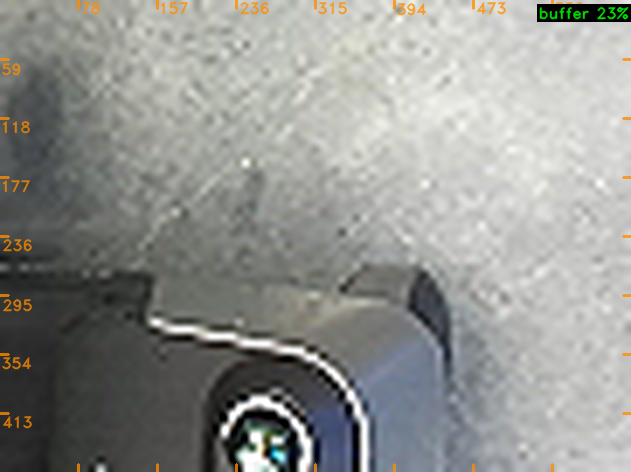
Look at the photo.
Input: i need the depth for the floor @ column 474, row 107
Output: about 0.589 metres
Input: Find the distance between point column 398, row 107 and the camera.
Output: about 0.612 metres
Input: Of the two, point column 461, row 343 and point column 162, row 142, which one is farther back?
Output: point column 162, row 142
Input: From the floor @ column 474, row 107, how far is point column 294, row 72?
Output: about 0.180 metres
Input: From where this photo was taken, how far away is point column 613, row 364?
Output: about 0.561 metres
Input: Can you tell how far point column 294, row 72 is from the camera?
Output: about 0.644 metres
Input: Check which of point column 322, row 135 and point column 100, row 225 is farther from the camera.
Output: point column 100, row 225
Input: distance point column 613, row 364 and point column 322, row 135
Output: about 0.322 metres
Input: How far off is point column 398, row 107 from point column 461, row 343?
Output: about 0.227 metres
